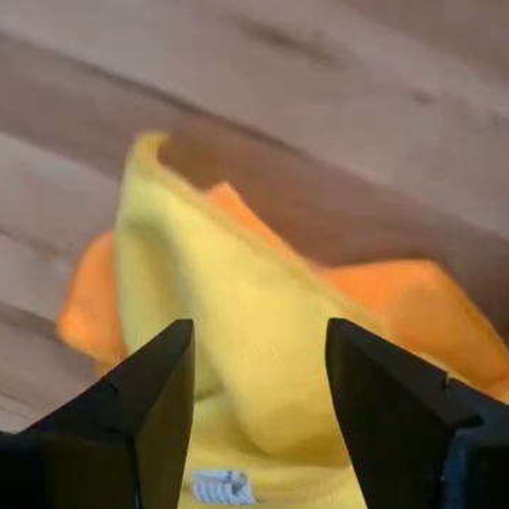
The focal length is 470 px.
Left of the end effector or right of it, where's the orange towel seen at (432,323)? I'm going with right.
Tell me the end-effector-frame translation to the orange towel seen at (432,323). Using the gripper's own axes, the move from the fingertips to the orange towel seen at (432,323) is 8.6 centimeters to the right, 4.7 centimeters down and 9.5 centimeters forward.
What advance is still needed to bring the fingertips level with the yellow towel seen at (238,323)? It's 5.6 centimeters.
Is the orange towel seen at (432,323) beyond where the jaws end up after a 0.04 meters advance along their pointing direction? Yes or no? Yes.
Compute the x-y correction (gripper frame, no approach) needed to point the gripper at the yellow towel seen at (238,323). It's 0.5 centimeters to the left and 2.6 centimeters down in the gripper's frame.
